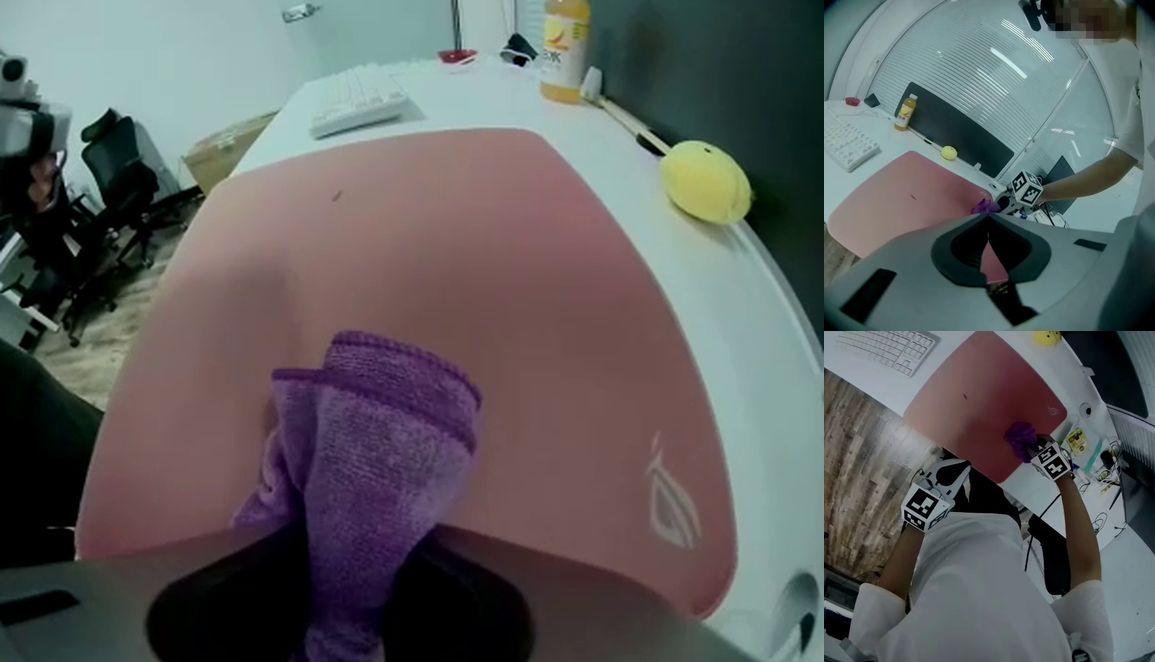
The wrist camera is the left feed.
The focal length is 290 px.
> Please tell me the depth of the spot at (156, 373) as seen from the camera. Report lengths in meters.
0.152
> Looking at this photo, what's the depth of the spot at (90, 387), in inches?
38.3
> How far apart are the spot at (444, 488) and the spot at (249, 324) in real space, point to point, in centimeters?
15.8
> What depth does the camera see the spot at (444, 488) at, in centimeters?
7.8
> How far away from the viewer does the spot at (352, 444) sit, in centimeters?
7.7
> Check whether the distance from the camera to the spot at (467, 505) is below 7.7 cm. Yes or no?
no
